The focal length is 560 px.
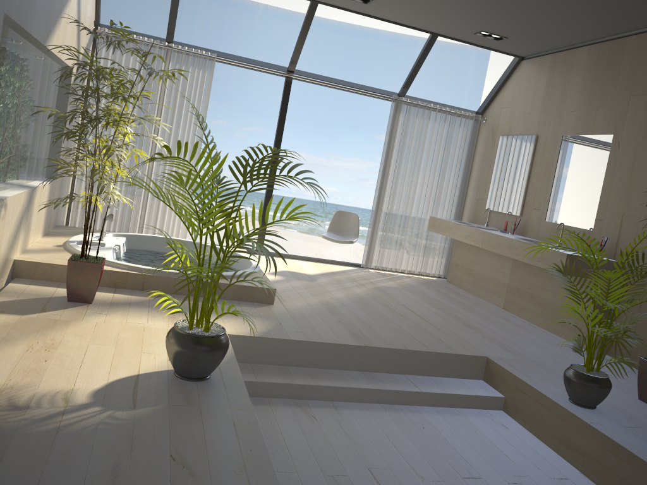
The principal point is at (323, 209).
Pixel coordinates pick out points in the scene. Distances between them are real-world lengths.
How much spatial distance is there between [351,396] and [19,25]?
2818mm

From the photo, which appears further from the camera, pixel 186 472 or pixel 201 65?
pixel 201 65

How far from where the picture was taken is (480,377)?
3.93 m

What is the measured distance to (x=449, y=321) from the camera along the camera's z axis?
15.7 ft

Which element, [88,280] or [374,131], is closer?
[88,280]

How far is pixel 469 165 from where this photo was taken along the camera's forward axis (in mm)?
6938

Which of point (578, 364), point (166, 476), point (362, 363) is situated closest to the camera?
point (166, 476)

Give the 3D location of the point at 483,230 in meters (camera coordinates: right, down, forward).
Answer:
(1.64, 0.22, 5.73)

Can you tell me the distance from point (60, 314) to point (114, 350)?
0.61 m

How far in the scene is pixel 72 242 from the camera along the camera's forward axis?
14.6 ft

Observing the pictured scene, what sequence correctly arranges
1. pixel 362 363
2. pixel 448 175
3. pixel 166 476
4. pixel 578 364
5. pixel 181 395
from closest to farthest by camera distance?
pixel 166 476 → pixel 181 395 → pixel 578 364 → pixel 362 363 → pixel 448 175

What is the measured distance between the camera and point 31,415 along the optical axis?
6.76ft

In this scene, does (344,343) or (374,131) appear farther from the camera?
(374,131)

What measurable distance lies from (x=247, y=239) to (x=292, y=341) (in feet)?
4.13

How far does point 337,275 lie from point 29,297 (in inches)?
130

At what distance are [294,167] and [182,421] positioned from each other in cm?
126

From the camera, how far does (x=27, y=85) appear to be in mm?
3575

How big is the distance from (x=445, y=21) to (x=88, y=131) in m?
3.68

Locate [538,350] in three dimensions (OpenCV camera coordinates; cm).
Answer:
(167, 110, 435)

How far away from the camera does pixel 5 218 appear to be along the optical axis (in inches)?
132

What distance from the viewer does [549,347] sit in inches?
179

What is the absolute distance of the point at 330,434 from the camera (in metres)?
2.92

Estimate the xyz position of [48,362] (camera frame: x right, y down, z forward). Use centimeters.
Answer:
(-125, 70, 254)
